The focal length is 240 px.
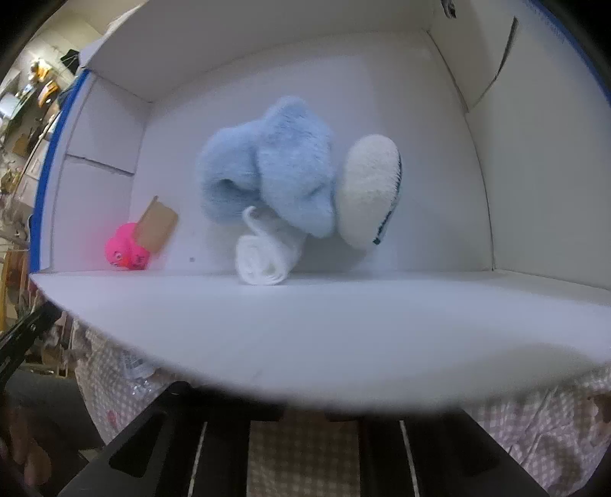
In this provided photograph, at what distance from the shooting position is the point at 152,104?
194 mm

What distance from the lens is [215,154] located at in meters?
0.087

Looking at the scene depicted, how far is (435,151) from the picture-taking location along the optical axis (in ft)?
0.380

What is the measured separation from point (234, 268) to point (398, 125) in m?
0.144

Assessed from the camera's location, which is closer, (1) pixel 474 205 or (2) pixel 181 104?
(1) pixel 474 205

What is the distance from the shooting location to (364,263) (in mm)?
127

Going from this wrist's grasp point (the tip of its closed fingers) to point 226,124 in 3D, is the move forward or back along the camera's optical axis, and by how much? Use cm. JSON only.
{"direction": "forward", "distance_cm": 3.2}

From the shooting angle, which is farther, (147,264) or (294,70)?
(147,264)

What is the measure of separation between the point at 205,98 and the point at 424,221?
0.723 feet

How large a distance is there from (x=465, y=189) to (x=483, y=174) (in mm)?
19

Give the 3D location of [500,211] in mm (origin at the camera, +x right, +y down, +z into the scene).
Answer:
(120, -32, 103)

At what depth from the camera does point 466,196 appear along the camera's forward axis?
11.1 centimetres

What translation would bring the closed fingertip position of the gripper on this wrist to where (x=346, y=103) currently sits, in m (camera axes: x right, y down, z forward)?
(0.029, -0.147, 0.003)

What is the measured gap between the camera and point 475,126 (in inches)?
4.12

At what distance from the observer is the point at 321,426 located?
10.8 centimetres

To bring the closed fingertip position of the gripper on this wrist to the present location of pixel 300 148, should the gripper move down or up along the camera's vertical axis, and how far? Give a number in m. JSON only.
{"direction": "up", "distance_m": 0.082}

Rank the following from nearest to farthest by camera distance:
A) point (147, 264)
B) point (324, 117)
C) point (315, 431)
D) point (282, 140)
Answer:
point (282, 140)
point (315, 431)
point (324, 117)
point (147, 264)

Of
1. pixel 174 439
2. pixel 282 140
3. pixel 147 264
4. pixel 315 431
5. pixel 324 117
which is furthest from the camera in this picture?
pixel 147 264

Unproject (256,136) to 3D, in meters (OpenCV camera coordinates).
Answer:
(-0.020, -0.053, 0.086)

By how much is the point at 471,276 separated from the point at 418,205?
0.050 meters

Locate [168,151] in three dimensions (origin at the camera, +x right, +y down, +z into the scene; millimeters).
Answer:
(-133, -111, 183)

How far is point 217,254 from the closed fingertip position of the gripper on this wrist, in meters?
0.081

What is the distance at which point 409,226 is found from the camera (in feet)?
0.397

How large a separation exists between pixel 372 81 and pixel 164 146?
0.662 feet

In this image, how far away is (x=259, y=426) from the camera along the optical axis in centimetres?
11.5

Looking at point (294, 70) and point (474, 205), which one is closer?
point (474, 205)

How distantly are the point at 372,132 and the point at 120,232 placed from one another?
0.706ft
